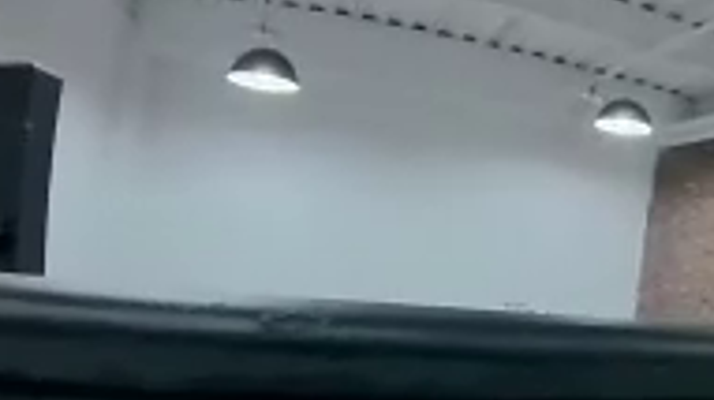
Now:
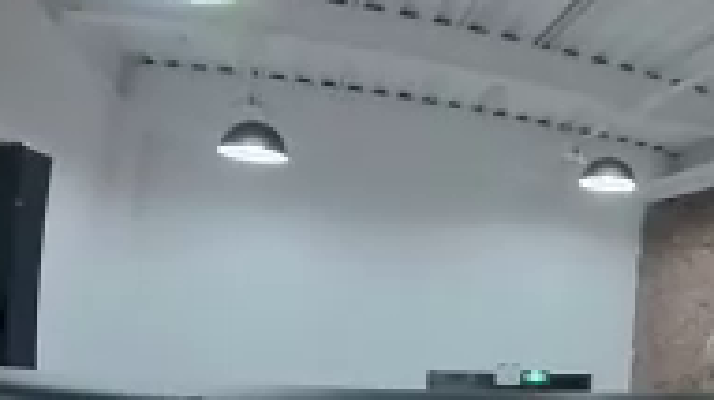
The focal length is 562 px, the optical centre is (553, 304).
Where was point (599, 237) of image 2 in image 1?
[612, 179]
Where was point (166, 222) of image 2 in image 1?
[174, 150]
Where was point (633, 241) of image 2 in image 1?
[645, 185]
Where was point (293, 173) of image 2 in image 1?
[304, 103]
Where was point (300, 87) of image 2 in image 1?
[313, 15]
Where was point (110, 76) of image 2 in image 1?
[120, 0]
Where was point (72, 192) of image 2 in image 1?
[80, 117]
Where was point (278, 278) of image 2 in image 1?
[286, 208]
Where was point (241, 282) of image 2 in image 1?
[249, 211]
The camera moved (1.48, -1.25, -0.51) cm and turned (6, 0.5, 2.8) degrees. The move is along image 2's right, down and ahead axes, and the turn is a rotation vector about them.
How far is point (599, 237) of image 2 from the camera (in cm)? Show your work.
In image 1: (612, 179)
Lens distortion: small
With the camera's turn undone = (612, 179) rotated by (-6, -0.5, -2.8) degrees = (601, 237)
Parallax in x = 601 - 599 = 2 px, too small to triangulate
Depth: about 628.9 cm
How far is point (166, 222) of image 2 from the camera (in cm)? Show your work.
In image 1: (174, 150)
Lens distortion: too large to triangulate
Depth: about 443.1 cm
